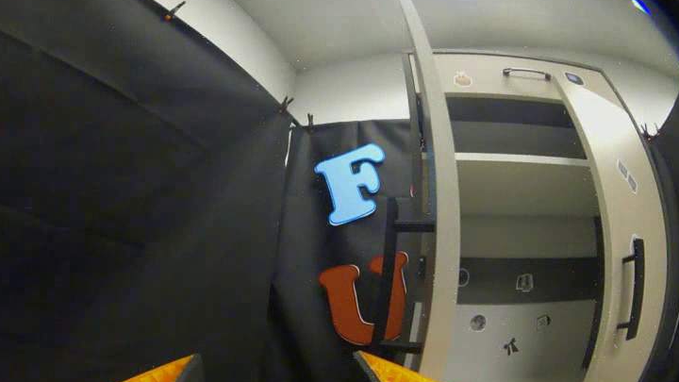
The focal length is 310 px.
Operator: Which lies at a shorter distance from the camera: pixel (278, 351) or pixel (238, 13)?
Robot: pixel (278, 351)
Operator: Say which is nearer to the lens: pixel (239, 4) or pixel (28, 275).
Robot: pixel (28, 275)
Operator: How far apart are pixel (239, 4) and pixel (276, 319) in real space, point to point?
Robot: 1963 mm
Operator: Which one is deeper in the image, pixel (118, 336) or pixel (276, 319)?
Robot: pixel (276, 319)
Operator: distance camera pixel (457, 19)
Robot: 1672 mm
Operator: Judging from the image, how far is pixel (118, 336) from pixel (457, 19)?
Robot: 2492 mm
